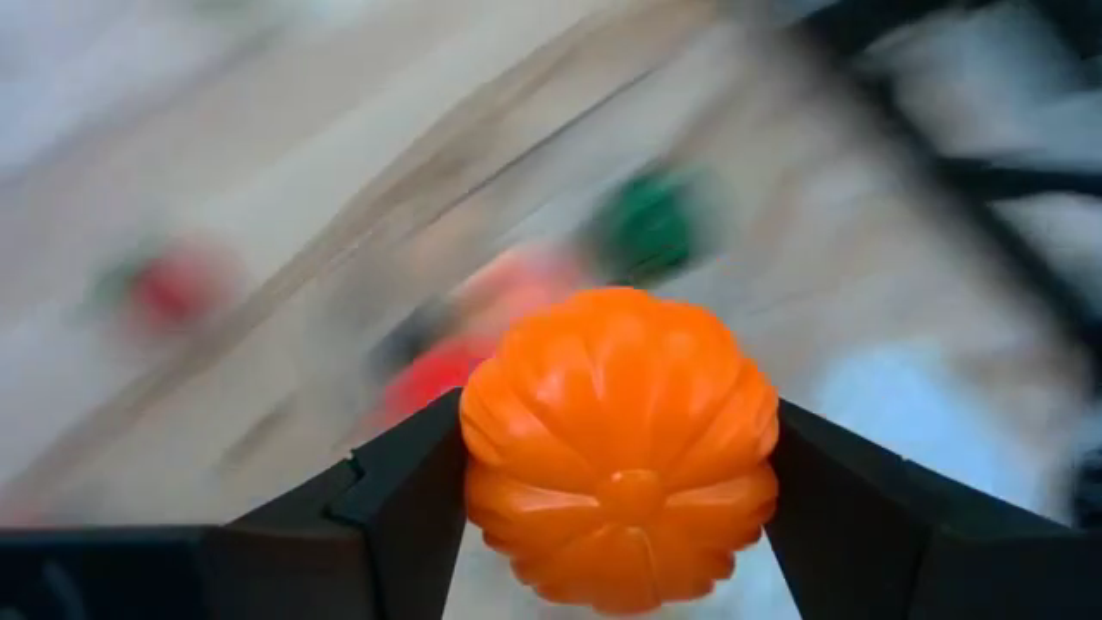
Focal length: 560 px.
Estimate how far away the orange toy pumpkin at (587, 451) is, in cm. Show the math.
Real span ≈ 4.4 cm
Endpoints: (469, 451), (770, 451)
Span in pixels = 770 − 469 = 301 px
Depth = focal length × real span ÷ span in pixels = 560 × 4.4 ÷ 301 = 8.2 cm
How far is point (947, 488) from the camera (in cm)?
6.7
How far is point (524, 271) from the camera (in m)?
0.254
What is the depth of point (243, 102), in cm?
27.4
